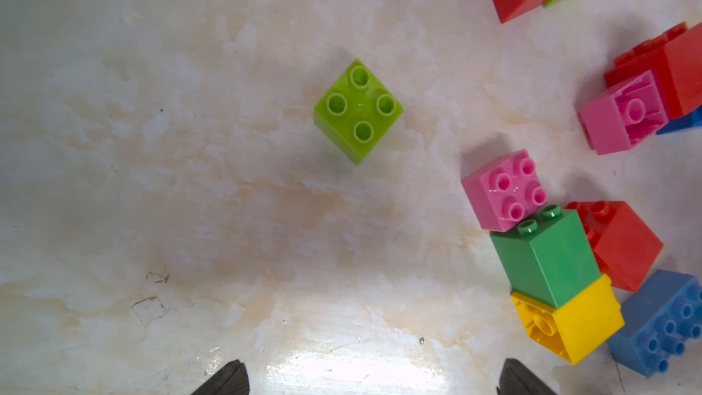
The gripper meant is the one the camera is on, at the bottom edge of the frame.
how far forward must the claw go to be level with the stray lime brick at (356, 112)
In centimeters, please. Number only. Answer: 7
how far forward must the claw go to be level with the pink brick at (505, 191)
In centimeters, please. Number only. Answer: 7
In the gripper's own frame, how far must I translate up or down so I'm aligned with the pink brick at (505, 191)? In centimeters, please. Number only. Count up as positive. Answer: +4
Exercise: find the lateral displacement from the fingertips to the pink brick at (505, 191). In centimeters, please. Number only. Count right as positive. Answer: +7
